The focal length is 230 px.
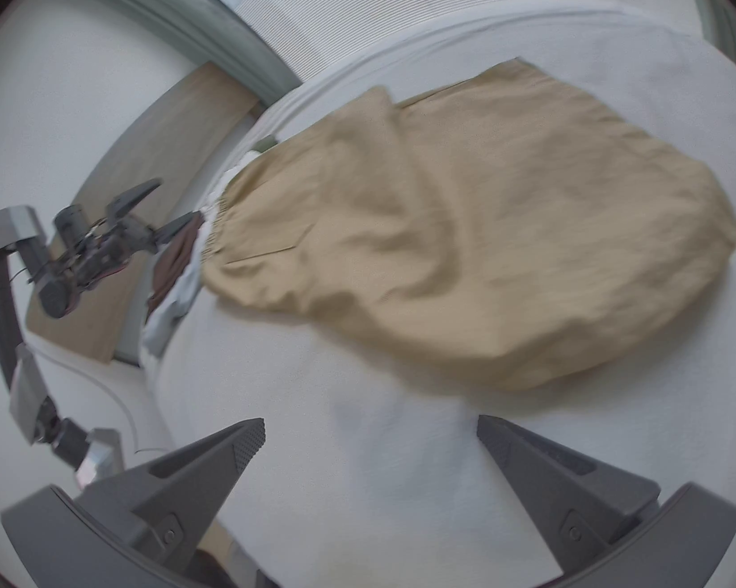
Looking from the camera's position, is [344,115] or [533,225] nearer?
[533,225]

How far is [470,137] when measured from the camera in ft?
0.498

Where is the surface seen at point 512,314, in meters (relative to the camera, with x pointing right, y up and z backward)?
(0.065, -0.009, -0.094)

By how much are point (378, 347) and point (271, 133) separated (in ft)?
2.295

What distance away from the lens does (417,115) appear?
192mm

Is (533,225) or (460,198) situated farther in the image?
(460,198)

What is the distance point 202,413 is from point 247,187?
0.301 metres

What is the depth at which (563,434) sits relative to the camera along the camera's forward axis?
0.206ft

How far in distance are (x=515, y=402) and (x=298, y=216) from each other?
0.711ft

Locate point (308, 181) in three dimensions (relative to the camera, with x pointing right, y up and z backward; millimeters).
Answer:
(-58, 110, -211)

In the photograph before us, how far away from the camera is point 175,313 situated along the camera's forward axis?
37.6cm

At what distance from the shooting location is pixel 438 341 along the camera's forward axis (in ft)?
0.324

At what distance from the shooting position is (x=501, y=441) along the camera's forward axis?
0.066 metres

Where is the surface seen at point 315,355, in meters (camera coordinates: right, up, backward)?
(-0.036, -0.041, -0.152)

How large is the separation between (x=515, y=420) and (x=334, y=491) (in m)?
0.103

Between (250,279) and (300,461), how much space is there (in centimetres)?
17.3

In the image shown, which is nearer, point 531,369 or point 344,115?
point 531,369

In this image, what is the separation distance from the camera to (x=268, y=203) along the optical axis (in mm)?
231

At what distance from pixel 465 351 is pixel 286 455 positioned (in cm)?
13.4

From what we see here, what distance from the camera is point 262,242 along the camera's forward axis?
22.7cm

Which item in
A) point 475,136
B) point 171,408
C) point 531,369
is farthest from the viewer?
point 171,408

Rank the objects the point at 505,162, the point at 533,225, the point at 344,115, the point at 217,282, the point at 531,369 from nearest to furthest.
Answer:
the point at 531,369, the point at 533,225, the point at 505,162, the point at 344,115, the point at 217,282

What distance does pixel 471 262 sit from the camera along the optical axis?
4.57 inches
